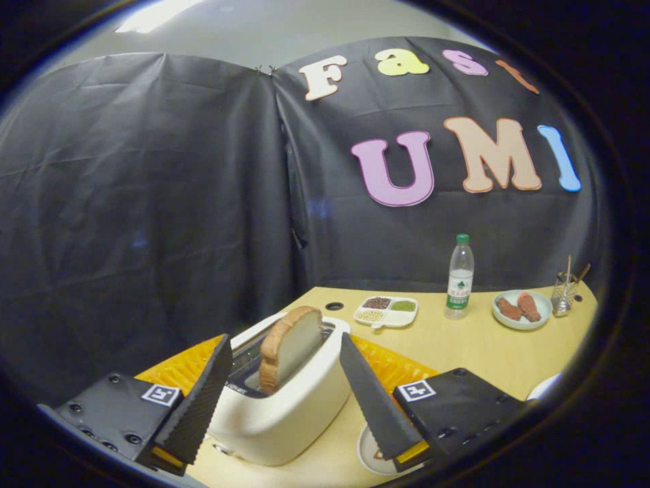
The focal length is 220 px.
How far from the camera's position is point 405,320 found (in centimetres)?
49.8

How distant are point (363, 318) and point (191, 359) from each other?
499 millimetres

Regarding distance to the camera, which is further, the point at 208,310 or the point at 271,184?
the point at 271,184

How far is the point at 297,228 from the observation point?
0.988 meters

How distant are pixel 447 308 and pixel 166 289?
0.797 meters

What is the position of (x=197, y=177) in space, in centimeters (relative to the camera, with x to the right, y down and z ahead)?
(-41.3, -26.0, 62.0)

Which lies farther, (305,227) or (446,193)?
(305,227)

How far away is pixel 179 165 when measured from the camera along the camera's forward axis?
22.01 inches

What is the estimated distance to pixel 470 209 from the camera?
2.274 feet

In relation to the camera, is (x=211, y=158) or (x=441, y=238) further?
(x=441, y=238)

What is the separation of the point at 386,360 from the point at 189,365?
0.344 feet

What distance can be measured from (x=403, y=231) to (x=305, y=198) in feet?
1.469

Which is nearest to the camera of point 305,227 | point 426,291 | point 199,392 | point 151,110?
point 199,392

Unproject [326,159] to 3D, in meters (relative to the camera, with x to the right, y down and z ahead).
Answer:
(0.019, -0.441, 0.951)

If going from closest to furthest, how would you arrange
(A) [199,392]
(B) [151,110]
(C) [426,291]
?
1. (A) [199,392]
2. (B) [151,110]
3. (C) [426,291]

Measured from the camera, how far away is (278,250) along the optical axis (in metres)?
0.880

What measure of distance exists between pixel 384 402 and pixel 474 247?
0.846 meters

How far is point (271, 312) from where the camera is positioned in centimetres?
83.0

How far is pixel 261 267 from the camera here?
825 millimetres

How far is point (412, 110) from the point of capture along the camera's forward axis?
70.9 cm

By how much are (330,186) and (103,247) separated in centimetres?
89.9

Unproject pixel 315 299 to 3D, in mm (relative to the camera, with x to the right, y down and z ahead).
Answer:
(-30, 214, 733)

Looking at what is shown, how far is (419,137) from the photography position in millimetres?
728
